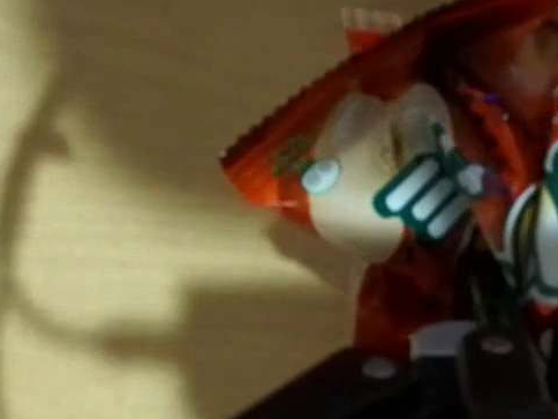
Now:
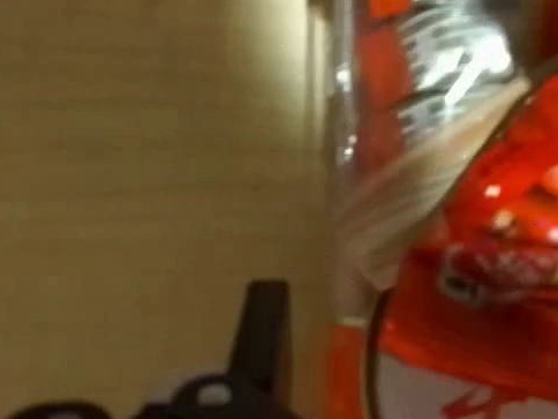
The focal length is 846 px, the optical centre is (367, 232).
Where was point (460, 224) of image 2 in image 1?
moved
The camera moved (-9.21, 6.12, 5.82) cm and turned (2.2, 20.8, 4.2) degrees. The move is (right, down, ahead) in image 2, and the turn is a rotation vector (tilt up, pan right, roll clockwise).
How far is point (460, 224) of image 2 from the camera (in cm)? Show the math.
Same point in image 1: it moved, so can't triangulate
Depth ~ 17.1 cm
